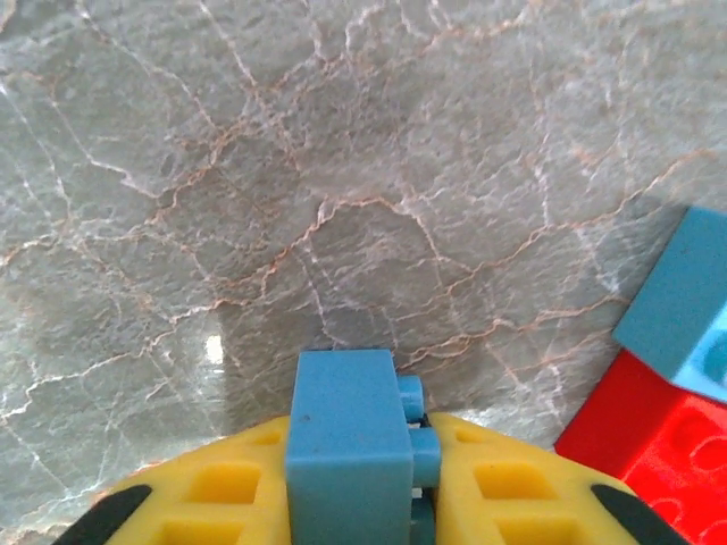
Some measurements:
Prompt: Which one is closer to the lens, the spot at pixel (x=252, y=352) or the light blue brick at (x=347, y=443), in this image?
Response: The light blue brick at (x=347, y=443).

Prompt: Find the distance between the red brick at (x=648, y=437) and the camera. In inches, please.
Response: 3.4 inches.

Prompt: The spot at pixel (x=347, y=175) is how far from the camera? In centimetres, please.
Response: 8.2 centimetres.

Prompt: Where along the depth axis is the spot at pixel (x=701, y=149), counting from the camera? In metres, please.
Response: 0.086 metres.

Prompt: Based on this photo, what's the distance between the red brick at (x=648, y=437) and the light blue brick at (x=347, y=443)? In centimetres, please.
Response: 6.2 centimetres.

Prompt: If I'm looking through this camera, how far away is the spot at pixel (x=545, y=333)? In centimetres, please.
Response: 9.8 centimetres.

